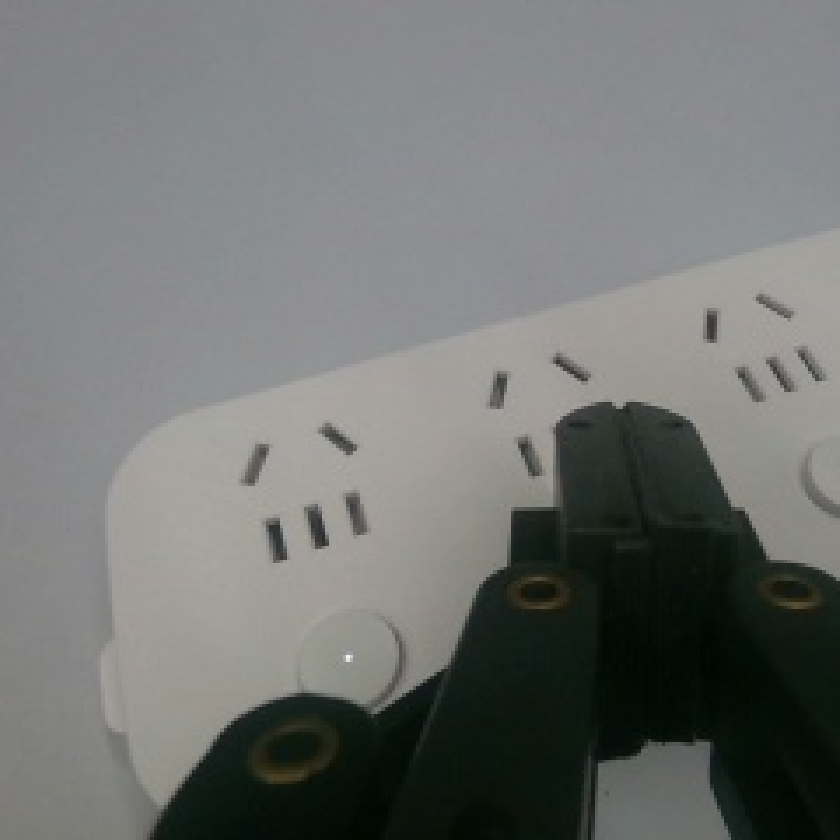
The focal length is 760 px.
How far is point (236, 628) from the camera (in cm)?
11.1
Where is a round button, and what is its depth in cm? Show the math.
Location: (351, 649)
Opposite edges: (306, 644), (401, 666)
Span in the image = sqrt((401 - 306)^2 + (666 - 644)^2) = 98 px
True span: about 1.4 cm
Depth = focal length * true span / span in the image = 760 * 1.4 / 98 = 10.9 cm
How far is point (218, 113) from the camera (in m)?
0.216
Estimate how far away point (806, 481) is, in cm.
12.6
